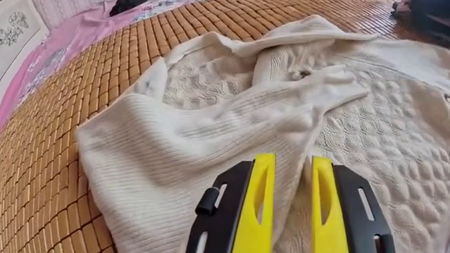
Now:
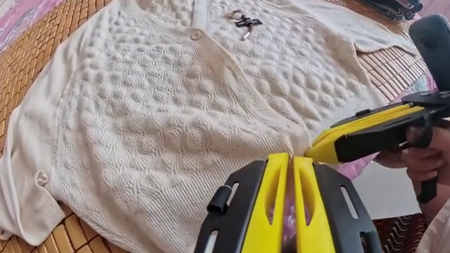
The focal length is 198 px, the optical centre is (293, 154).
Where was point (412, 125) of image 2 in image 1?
moved
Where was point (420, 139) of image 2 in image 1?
moved
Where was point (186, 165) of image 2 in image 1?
out of view
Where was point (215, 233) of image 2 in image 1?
on the gripper
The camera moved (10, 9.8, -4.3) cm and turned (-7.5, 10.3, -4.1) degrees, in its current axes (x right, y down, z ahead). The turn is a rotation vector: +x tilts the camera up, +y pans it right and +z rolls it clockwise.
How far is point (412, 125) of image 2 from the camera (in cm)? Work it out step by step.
Match in image 1: it moved, so can't triangulate
Estimated depth ≈ 14.0 cm
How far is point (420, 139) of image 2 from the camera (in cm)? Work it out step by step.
Match in image 1: it moved, so can't triangulate
Estimated depth ≈ 14.1 cm
